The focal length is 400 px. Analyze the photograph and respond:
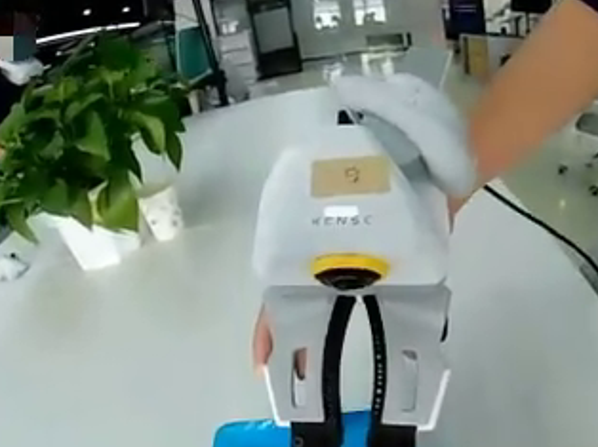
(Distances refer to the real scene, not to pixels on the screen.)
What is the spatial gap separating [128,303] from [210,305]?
129 millimetres

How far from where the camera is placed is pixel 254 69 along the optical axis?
5629 mm

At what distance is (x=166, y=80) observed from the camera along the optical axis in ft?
1.778

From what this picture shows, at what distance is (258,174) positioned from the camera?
78.5 centimetres

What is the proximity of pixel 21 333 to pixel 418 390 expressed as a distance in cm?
56.7

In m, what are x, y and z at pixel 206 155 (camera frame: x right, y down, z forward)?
(-0.239, -0.183, 1.021)

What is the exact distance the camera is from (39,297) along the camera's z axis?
55.7cm

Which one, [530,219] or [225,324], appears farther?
[530,219]

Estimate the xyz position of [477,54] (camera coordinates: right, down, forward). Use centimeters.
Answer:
(218.6, -231.2, 454.2)

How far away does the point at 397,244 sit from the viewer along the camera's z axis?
12.3cm

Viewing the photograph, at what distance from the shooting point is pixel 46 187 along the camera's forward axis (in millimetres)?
438

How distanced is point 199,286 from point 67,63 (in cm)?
37.6

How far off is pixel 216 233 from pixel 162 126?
0.588ft

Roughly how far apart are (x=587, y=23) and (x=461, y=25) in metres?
5.885

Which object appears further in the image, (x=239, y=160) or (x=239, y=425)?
(x=239, y=160)

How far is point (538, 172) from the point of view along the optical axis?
7.529ft

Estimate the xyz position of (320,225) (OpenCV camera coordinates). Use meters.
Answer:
(0.007, 0.001, 0.123)

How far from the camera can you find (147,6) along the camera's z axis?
129.5 cm

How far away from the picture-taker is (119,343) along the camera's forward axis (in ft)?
1.340

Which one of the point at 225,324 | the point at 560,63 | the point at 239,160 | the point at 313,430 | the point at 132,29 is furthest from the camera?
the point at 132,29

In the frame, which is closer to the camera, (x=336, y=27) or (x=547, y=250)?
(x=547, y=250)

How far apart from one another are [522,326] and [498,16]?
6.042 metres

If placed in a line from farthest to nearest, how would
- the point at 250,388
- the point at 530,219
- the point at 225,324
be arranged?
the point at 530,219, the point at 225,324, the point at 250,388
